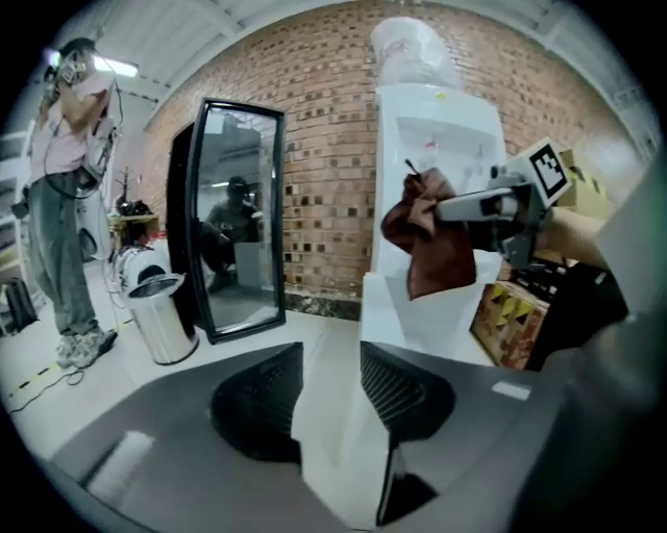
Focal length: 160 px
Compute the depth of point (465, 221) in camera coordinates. Around 0.150 meters.
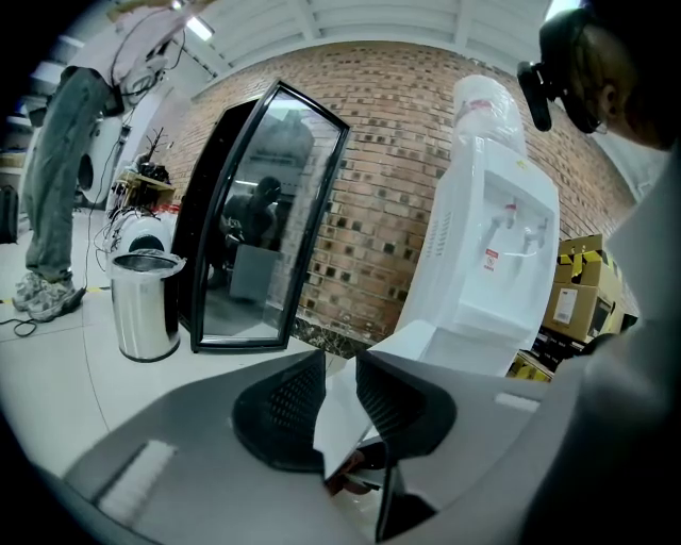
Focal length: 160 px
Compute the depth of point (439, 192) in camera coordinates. Around 0.453 meters.
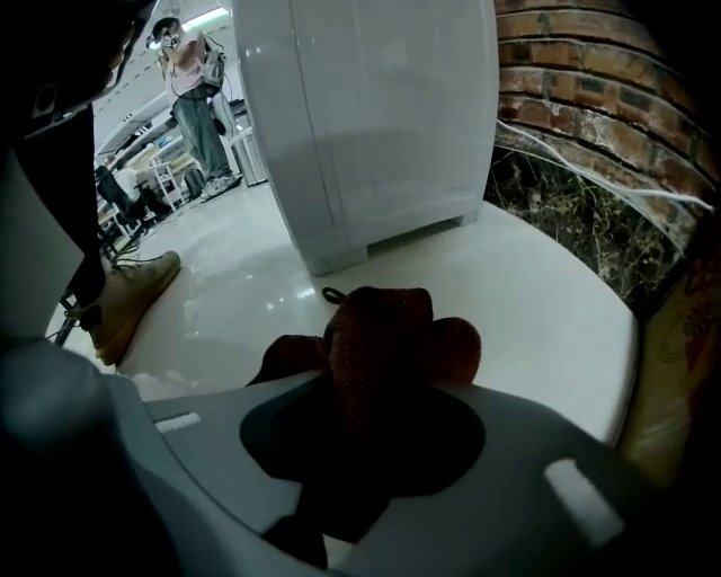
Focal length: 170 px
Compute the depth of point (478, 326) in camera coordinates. Around 0.129 meters.
